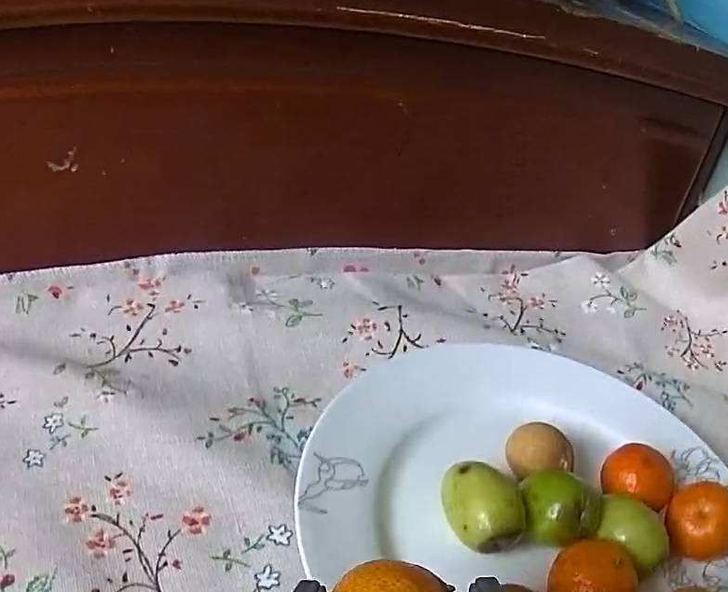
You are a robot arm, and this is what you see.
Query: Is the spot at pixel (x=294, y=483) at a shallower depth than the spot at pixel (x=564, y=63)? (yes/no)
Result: Yes
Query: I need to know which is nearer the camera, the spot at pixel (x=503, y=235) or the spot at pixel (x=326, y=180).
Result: The spot at pixel (x=326, y=180)
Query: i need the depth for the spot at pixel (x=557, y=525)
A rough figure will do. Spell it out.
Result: Twenty-three centimetres
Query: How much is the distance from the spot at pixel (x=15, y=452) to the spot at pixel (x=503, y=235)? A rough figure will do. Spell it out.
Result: Twenty-eight centimetres
